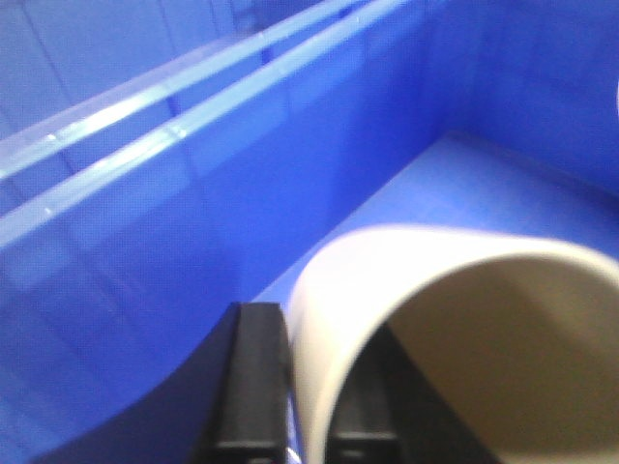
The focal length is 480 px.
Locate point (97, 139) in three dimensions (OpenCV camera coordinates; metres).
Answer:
(-0.109, -0.038, 0.255)

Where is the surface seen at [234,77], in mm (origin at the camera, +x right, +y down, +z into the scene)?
(-41, -81, 291)

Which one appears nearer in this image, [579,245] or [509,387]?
[509,387]

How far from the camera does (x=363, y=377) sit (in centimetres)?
8.1

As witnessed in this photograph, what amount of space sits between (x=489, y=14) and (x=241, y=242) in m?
0.253

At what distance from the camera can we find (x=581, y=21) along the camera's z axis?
0.323 meters

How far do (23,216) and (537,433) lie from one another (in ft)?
0.659

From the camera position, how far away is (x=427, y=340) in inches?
5.80

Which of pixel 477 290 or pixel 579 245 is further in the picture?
pixel 579 245

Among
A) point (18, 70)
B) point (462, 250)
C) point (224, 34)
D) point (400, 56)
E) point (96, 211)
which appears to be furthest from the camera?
point (224, 34)

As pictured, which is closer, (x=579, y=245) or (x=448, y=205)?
(x=579, y=245)

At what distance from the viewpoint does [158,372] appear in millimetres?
303

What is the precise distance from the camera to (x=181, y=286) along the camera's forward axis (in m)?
0.281

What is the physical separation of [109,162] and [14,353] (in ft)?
0.315

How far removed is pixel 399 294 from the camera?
0.278ft

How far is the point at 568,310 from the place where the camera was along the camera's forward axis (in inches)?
4.29

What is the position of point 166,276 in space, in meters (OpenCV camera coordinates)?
(-0.076, 0.037, 0.268)

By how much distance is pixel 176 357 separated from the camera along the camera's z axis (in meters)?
0.310

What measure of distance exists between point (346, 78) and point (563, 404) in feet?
0.761

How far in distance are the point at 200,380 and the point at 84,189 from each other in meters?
0.156

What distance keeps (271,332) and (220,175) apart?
0.172 metres

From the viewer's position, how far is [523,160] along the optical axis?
0.418 meters

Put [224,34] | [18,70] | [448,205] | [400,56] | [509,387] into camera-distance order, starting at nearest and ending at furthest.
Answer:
1. [509,387]
2. [400,56]
3. [448,205]
4. [18,70]
5. [224,34]
